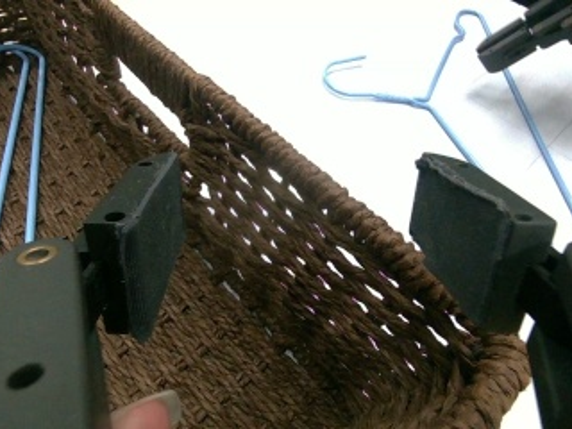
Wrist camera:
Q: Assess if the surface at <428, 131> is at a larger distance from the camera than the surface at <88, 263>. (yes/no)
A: yes
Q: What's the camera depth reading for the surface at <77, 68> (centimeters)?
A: roughly 24.9 cm
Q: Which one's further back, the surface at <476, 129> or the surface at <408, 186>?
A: the surface at <476, 129>
